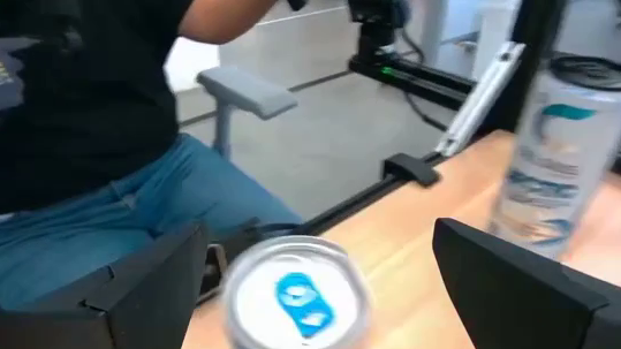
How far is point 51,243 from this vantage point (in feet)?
1.730

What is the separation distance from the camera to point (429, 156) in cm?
44.4

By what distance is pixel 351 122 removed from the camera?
213.9 centimetres

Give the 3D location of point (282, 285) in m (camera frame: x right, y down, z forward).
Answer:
(-0.010, 0.039, 0.134)

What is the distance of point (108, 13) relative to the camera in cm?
53.0

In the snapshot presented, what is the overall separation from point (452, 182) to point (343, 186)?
1.257m

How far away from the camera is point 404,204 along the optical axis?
0.374 metres

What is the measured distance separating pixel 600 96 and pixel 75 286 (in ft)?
0.895

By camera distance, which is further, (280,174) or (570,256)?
(280,174)

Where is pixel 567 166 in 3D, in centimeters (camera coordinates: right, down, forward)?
(16.6, -0.5, 25.0)

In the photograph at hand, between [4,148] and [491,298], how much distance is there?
1.995 feet

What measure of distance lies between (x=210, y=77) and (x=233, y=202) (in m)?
0.303

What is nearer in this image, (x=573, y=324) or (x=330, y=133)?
(x=573, y=324)

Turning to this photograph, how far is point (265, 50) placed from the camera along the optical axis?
3.078m

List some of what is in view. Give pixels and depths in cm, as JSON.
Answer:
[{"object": "seated person", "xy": [75, 131], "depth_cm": 52.9}]

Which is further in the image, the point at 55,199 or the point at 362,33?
the point at 362,33

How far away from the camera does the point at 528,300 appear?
0.240ft

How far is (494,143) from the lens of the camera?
1.533ft
